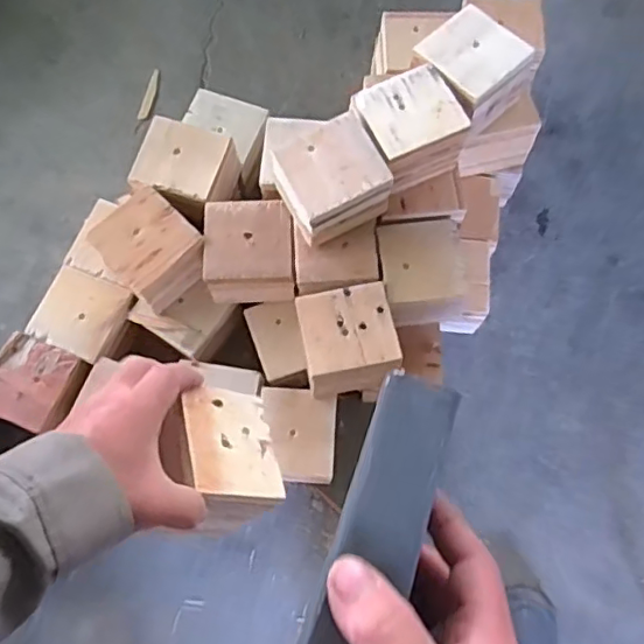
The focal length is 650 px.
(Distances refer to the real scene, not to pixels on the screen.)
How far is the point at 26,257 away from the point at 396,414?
0.72 m

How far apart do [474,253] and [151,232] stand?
364 millimetres

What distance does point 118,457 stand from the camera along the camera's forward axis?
0.41 metres

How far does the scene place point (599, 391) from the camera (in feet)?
2.59

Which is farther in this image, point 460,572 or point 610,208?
point 610,208

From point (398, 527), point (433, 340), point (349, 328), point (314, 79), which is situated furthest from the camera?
point (314, 79)

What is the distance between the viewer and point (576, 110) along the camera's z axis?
918 millimetres

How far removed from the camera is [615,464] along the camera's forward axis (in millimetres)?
764

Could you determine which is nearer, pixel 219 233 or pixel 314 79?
pixel 219 233

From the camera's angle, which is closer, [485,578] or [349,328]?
[485,578]

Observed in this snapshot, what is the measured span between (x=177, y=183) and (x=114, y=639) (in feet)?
1.62

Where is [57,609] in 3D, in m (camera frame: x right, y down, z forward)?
(-0.282, 0.306, 0.692)

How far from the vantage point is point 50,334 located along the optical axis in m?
0.74

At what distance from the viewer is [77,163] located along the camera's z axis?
0.91 m

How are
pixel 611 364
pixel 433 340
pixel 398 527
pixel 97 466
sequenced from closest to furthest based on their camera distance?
pixel 398 527
pixel 97 466
pixel 433 340
pixel 611 364

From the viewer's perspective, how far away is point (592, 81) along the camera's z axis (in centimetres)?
93.3

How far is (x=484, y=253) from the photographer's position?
757mm

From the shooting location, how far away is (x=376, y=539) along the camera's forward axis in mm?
284

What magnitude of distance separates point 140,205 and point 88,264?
11.4 cm

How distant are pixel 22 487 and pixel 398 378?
224mm

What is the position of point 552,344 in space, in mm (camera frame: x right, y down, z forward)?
(284, 28, 802)

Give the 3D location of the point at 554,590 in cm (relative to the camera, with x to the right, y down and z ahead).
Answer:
(25.1, 29.0, 70.0)

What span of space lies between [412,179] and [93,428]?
417 millimetres
